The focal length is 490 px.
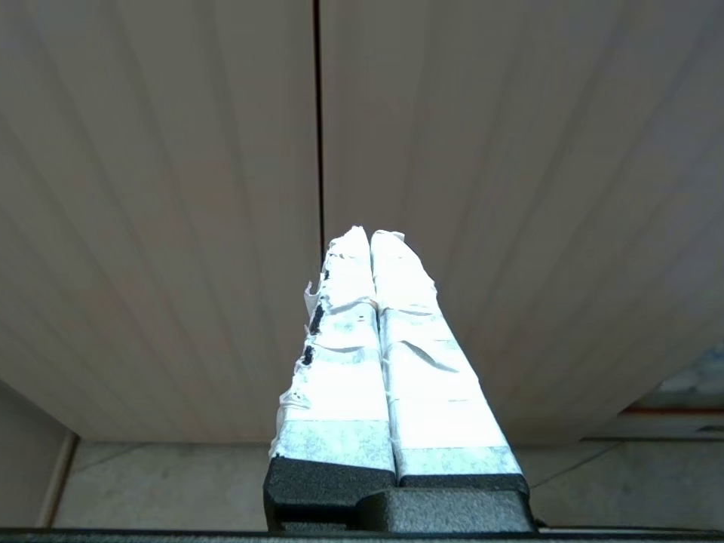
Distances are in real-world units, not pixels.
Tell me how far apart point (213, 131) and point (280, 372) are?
358mm

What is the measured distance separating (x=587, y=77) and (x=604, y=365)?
16.22 inches

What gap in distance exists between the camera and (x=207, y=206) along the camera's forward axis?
34.5 centimetres

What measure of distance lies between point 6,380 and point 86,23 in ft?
1.853

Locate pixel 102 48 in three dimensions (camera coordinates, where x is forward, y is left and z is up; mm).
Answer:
(246, 135, 116)

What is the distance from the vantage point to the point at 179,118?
0.928 ft

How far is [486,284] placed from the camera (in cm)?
43.8

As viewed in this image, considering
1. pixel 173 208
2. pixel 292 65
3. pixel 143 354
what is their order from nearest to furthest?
pixel 292 65, pixel 173 208, pixel 143 354

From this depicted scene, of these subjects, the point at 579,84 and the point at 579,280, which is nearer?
the point at 579,84

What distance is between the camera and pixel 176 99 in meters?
0.272

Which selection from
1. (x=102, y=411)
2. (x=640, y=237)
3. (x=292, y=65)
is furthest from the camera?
(x=102, y=411)

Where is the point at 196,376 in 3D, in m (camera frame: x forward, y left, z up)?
(0.594, 0.205, -0.130)

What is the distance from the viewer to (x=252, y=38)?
24.5 centimetres

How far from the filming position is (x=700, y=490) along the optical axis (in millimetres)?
888

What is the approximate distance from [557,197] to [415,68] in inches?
5.87

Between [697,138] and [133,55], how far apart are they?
332 millimetres

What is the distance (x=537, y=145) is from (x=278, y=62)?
164 millimetres

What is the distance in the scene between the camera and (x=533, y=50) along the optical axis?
0.850 feet

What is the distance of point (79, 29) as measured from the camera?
23.8 centimetres

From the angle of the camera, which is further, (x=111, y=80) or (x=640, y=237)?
(x=640, y=237)

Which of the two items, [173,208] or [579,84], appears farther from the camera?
[173,208]

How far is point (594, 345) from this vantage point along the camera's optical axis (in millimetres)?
545

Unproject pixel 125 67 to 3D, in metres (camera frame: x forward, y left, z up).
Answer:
(0.255, 0.127, 0.109)
